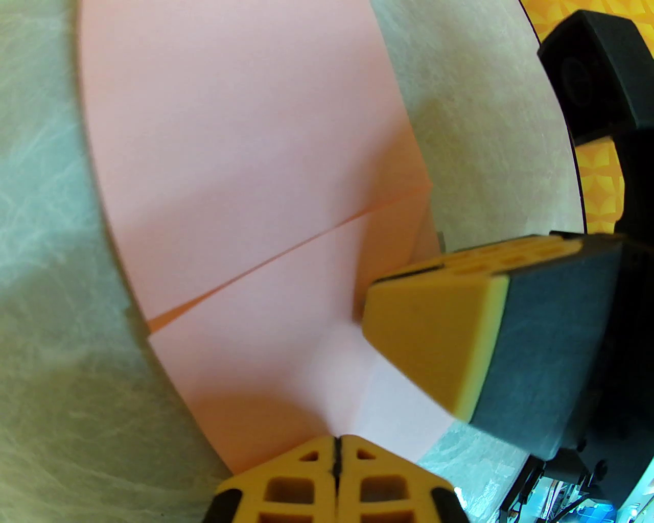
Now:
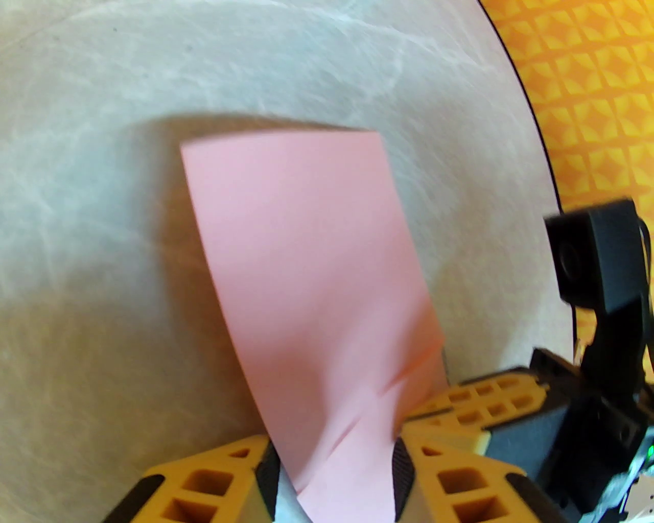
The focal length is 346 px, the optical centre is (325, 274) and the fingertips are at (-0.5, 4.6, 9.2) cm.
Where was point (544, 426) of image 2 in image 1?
[592, 280]
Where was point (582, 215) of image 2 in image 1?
[577, 17]
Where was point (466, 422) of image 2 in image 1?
[469, 273]
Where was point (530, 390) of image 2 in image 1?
[556, 244]
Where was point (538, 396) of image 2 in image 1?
[569, 246]
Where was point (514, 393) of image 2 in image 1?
[534, 247]
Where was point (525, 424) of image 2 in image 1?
[561, 272]
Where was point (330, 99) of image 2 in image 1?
out of view
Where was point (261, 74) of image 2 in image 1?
out of view
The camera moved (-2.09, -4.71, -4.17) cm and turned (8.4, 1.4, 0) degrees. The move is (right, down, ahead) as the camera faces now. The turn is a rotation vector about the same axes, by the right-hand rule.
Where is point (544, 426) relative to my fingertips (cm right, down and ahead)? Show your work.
In image 1: (592, 280)
Lens distortion: too large to triangulate
Estimated depth ~ 9.8 cm
Right of the camera ~ 8.2 cm
Down from the camera ~ 5.7 cm
Offset = (right, down, depth) - fingertips = (8.2, 5.7, 9.8) - (-0.5, 4.6, 9.2) = (8.7, 1.1, 0.6) cm
Between the fingers? no
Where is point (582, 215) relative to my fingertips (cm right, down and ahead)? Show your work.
In image 1: (577, 17)
Lens distortion: too large to triangulate
Estimated depth ~ 10.1 cm
Right of the camera ~ 9.9 cm
Down from the camera ~ -2.3 cm
Offset = (right, down, depth) - fingertips = (9.9, -2.3, 10.1) - (-0.5, 4.6, 9.2) = (10.4, -6.9, 0.9) cm
Between the fingers? no
